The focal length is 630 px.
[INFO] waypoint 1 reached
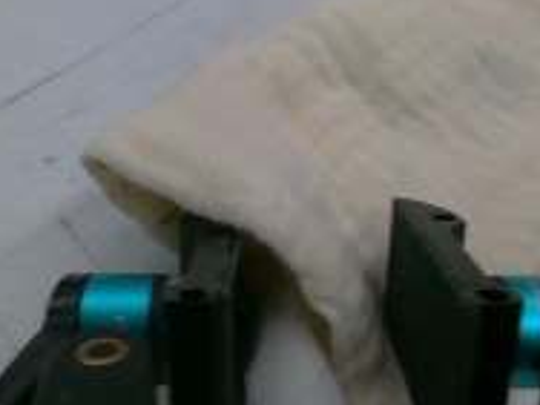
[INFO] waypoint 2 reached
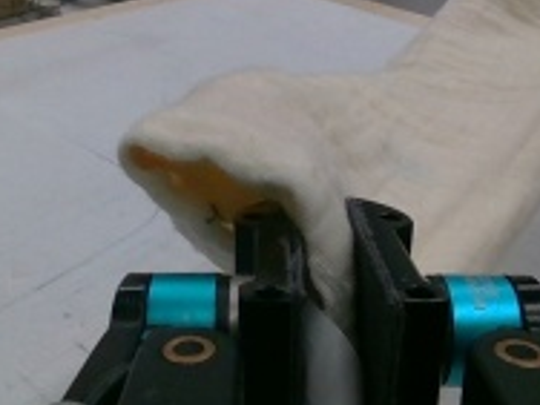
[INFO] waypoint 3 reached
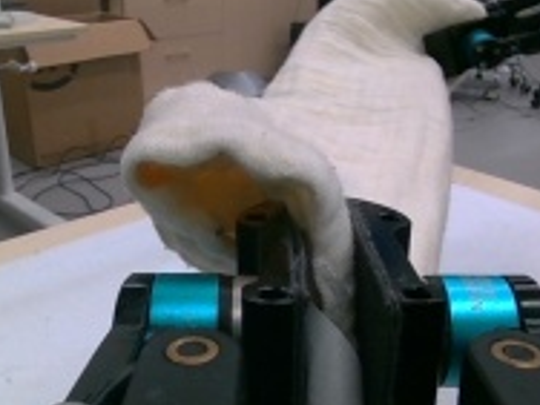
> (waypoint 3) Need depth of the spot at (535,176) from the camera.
Approximately 104.9 inches.
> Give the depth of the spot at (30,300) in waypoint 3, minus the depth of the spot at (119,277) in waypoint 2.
7.8 inches.
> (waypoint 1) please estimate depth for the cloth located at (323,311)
Approximately 3.4 inches.
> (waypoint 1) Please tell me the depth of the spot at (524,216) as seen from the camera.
Approximately 4.0 inches.
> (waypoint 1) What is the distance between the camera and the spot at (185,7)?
Approximately 6.0 inches.
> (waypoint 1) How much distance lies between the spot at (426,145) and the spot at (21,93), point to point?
Approximately 3.4 inches.
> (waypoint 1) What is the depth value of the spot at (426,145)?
Approximately 4.4 inches.
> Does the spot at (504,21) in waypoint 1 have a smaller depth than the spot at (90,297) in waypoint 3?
Yep.
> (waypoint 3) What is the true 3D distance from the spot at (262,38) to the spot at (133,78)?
Approximately 43.2 inches.
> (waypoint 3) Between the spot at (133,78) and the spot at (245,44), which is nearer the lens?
The spot at (133,78).
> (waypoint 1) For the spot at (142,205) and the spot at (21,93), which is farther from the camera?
The spot at (21,93).
